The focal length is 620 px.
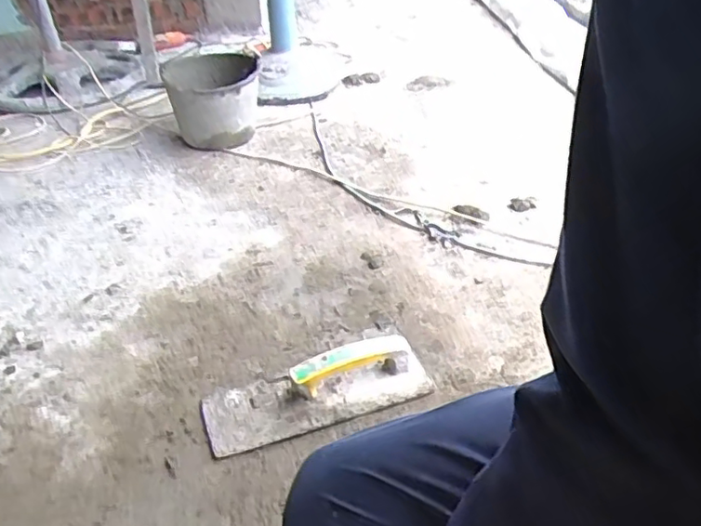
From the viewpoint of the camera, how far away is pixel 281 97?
1807 mm

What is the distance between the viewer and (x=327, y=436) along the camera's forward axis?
0.771 metres

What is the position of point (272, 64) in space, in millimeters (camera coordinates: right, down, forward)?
(-230, -588, 1834)

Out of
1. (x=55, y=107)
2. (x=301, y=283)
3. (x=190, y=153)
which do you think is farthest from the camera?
(x=55, y=107)

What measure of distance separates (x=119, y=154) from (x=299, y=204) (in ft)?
1.942

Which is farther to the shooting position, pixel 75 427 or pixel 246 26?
pixel 246 26

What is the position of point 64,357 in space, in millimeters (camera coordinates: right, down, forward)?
(-431, 142, 933)

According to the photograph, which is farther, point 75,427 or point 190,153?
point 190,153

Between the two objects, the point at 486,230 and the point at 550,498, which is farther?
the point at 486,230

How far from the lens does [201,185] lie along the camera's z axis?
1.381 metres

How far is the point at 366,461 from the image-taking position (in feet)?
1.514

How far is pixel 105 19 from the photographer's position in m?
2.605

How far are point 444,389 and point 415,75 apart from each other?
1262 millimetres

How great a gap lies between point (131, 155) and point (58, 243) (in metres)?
0.418

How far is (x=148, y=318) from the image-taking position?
0.996 metres

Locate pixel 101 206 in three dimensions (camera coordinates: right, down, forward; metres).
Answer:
(-0.531, -0.120, 1.320)

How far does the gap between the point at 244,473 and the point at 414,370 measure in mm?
259

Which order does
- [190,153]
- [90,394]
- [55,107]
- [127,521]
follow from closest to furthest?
[127,521], [90,394], [190,153], [55,107]

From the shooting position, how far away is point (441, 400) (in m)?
0.805

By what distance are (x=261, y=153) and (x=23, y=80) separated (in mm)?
983

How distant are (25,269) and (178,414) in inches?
20.41

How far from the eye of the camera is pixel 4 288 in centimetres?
108.9

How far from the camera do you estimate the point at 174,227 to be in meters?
1.216
